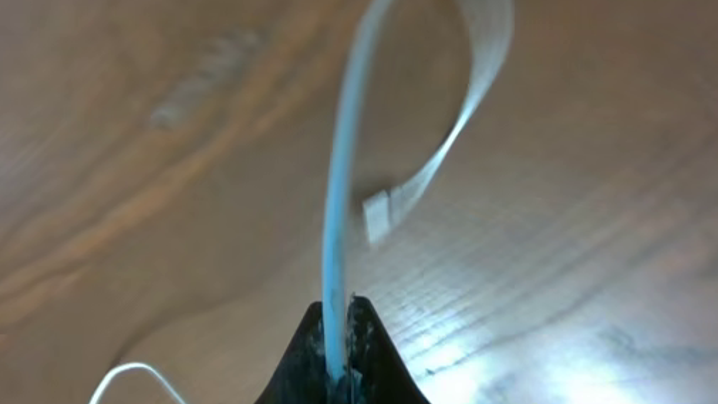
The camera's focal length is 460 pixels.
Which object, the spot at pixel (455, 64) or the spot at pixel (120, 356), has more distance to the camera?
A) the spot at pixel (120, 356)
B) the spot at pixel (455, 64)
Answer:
A)
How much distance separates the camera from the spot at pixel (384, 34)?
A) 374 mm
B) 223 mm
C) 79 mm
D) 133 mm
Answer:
B)
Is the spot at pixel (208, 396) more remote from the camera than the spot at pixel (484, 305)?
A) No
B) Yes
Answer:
B)
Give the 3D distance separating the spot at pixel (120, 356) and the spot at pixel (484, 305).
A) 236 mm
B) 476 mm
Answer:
A)
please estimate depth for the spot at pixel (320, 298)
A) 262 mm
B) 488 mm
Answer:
A)
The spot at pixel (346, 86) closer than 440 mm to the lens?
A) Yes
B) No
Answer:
A)
